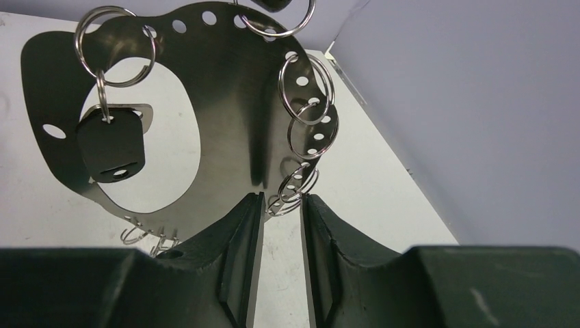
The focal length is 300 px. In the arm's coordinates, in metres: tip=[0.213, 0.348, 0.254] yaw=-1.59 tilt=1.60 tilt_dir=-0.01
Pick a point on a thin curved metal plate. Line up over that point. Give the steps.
Thin curved metal plate: at (248, 157)
Going straight down, the gripper lands at: (281, 199)
Gap right in the picture ≈ -0.024 m
Gap up in the picture ≈ 0.006 m
Picture right, in the arm's axes = (cos(yaw), sin(yaw)) = (cos(-1.59), sin(-1.59)) = (-0.019, -1.000)
Picture up, in the arm's axes = (-sin(yaw), cos(yaw)) = (1.000, -0.019)
Move = gap right · picture right + gap up · picture up = -0.024 · (-0.019, -1.000) + 0.006 · (1.000, -0.019) = (0.006, 0.024) m
Target = tip + move = (0.213, 0.348) + (0.006, 0.024) = (0.219, 0.372) m
Length of the move = √(0.006² + 0.024²) = 0.025 m
Already lined up (within 0.02 m)? 0.025 ≥ 0.02, so no
